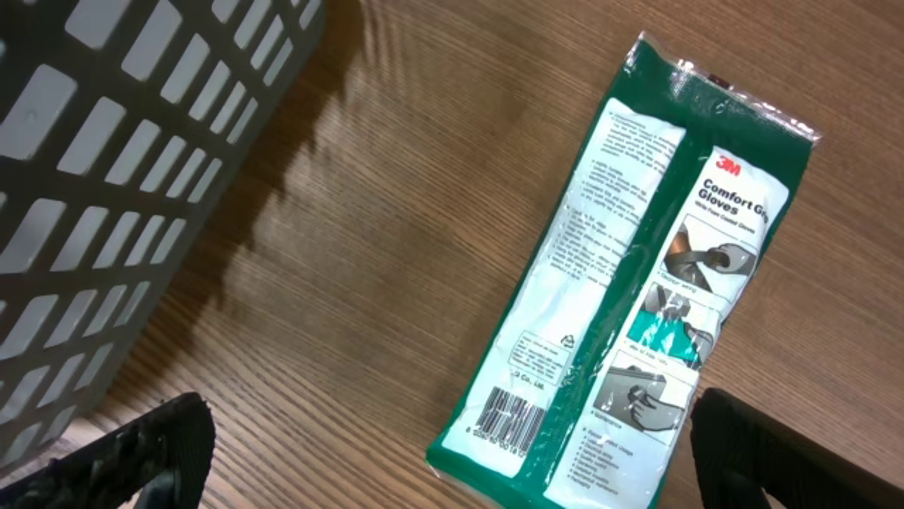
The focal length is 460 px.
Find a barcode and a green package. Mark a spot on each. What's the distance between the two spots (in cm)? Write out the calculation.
Barcode: pixel (510, 419), depth ≈ 26.8 cm
Green package: pixel (557, 439), depth ≈ 27.0 cm
Gap in the image plane ≈ 3.1 cm
Depth gap = 27.0 − 26.8 = 0.2 cm
Straight-line distance = √(gap in the image plane² + depth gap²) = √(3.1² + 0.2²) = 3.1 cm
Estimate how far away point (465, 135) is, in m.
0.294
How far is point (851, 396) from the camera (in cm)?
29.4
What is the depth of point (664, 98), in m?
0.291
